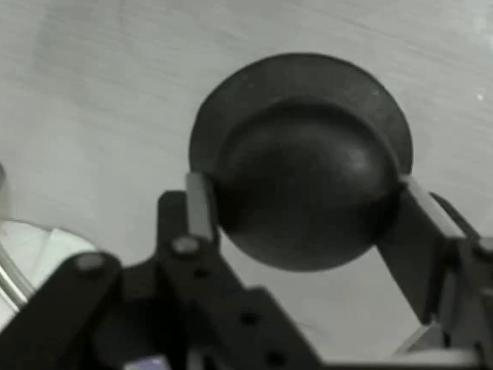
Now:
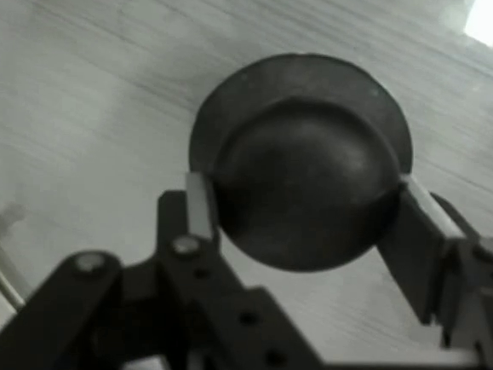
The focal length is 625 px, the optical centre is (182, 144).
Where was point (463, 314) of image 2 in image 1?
on the gripper
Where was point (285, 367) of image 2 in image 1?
on the gripper
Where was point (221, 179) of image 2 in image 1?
on the gripper
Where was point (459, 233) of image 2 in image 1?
on the gripper
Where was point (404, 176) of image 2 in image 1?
on the gripper
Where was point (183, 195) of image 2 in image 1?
on the gripper
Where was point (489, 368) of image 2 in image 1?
on the gripper
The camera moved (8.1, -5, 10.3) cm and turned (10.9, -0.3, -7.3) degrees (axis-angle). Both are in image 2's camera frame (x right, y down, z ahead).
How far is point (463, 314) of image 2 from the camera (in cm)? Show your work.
Same point in image 1: it moves with the camera, so can't triangulate
Depth ≈ 11.0 cm
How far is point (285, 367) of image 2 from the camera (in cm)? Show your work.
Same point in image 1: it moves with the camera, so can't triangulate
Depth ≈ 8.8 cm
